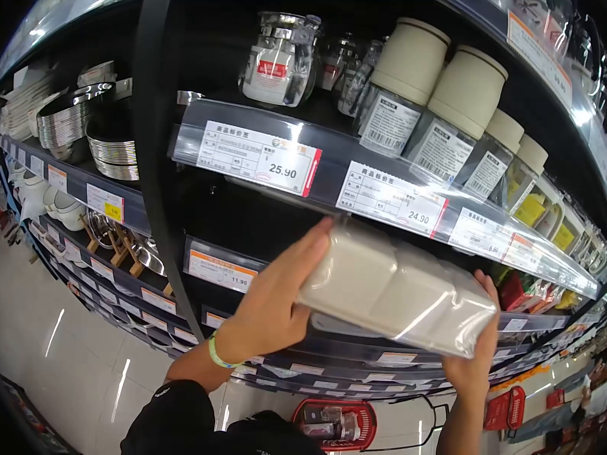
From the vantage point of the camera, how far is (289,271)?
0.19 meters

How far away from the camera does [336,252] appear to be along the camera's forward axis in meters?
0.19

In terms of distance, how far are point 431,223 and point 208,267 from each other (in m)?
0.26

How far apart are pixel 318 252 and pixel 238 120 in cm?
12.4

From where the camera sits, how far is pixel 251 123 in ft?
0.53

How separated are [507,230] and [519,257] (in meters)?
0.06

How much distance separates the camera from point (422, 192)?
17.4 centimetres

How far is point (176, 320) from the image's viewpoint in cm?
52.4

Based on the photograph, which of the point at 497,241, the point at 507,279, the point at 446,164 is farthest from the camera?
the point at 507,279

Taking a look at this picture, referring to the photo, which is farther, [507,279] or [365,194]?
[507,279]

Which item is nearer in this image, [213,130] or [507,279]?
[213,130]

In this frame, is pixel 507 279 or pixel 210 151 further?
pixel 507 279

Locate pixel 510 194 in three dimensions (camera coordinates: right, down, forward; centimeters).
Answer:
(25.6, -3.9, 20.3)

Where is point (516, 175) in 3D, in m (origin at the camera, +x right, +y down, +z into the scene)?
(0.294, -0.071, 0.214)

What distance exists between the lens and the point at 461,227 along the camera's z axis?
0.18m

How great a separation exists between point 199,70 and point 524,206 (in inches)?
20.56

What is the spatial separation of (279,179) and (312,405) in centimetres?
127.3

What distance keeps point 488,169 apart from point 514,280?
341 mm

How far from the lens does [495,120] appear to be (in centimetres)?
13.6

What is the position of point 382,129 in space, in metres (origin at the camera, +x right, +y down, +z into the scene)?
(0.066, -0.083, 0.177)

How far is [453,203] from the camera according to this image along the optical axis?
0.17m

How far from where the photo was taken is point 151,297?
431 mm

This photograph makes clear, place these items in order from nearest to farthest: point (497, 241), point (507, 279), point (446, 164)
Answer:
point (446, 164)
point (497, 241)
point (507, 279)
